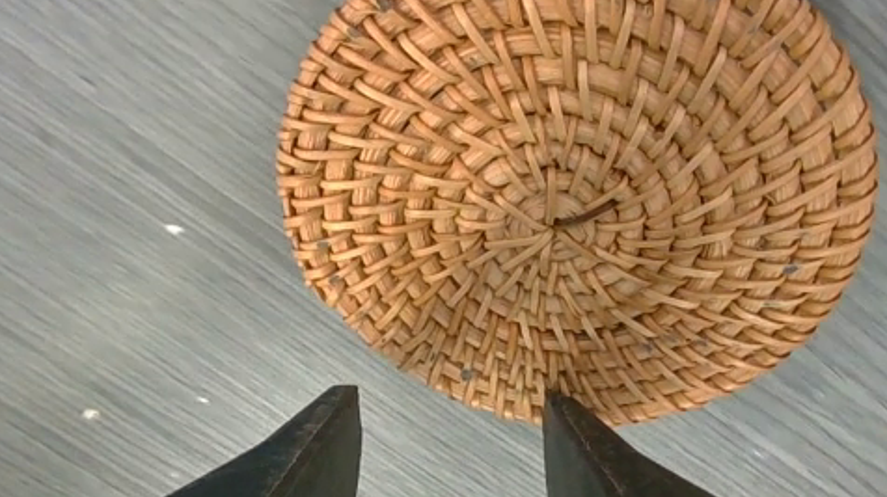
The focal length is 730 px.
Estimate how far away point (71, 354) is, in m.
0.176
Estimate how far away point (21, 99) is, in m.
0.142
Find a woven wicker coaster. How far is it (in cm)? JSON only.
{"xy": [576, 153], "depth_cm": 12.0}
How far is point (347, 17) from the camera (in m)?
0.113
